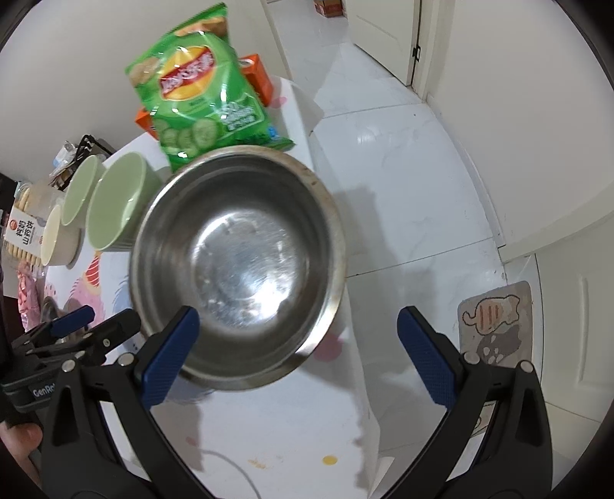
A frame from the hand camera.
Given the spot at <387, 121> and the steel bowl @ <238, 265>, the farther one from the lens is the spot at <387, 121>.
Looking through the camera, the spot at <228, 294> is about 20.2 cm away.
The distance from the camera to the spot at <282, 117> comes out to 24.1 cm.
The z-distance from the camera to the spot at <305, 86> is 118.6 cm.
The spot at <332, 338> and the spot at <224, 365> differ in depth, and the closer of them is the spot at <224, 365>.
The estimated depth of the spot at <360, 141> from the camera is 101.8 cm.
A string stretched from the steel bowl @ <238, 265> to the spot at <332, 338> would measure 10.3 cm.
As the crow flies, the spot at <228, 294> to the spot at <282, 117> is 19.8 cm.
